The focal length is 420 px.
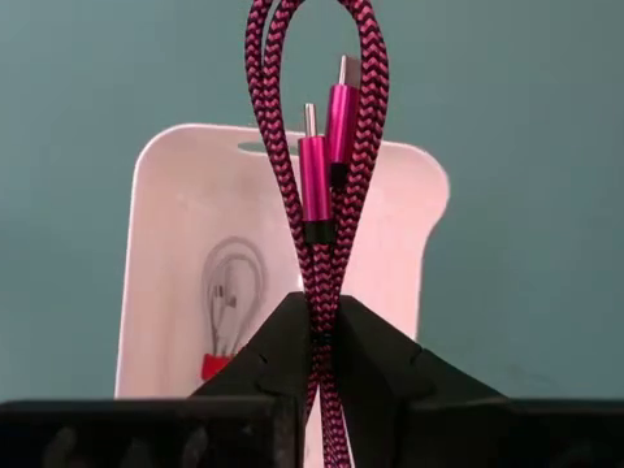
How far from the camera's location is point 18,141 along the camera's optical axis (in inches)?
8.41

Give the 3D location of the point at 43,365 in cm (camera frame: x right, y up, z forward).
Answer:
(-14.2, -7.0, 21.1)

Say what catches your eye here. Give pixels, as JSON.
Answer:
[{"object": "magenta-pink cable", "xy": [317, 170]}, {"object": "white-grey cable", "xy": [229, 289]}]

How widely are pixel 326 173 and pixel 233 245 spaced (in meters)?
0.135

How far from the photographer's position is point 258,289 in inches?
8.52

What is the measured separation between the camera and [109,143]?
221mm

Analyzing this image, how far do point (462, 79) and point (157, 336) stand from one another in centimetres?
21.8

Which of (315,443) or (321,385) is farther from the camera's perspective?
(315,443)

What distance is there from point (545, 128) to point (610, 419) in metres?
0.261

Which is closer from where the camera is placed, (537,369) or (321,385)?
(321,385)

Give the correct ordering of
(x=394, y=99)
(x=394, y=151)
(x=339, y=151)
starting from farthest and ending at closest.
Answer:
(x=394, y=99), (x=394, y=151), (x=339, y=151)

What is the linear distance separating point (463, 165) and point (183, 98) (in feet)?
0.530

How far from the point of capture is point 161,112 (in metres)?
0.223

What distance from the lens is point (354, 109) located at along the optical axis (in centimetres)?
9.2

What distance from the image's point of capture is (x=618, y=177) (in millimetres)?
264

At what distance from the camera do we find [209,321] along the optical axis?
210 mm

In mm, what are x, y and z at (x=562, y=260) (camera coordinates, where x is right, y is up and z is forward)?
(145, -16, 254)

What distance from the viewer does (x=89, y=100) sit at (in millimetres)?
221
